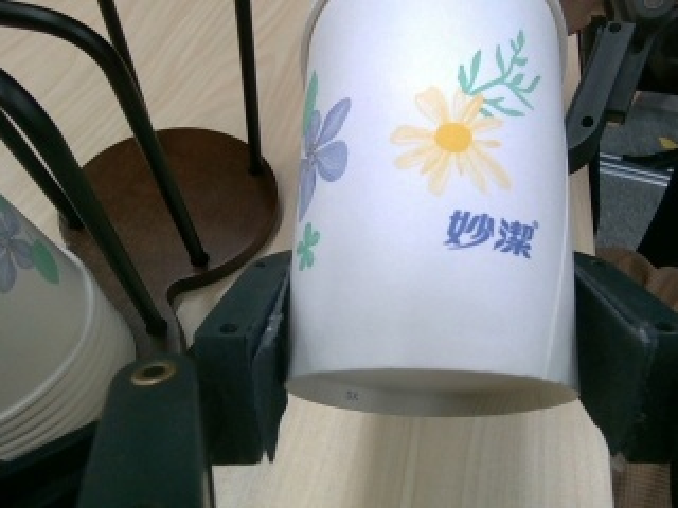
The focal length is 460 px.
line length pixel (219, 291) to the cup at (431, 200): 181 millimeters
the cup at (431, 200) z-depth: 63 millimeters
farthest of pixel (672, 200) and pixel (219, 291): pixel (672, 200)
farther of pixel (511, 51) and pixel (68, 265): pixel (68, 265)
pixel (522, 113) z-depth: 69 millimeters
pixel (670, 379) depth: 57 millimeters
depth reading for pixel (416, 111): 68 millimeters
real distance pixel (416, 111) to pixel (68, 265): 133 millimeters
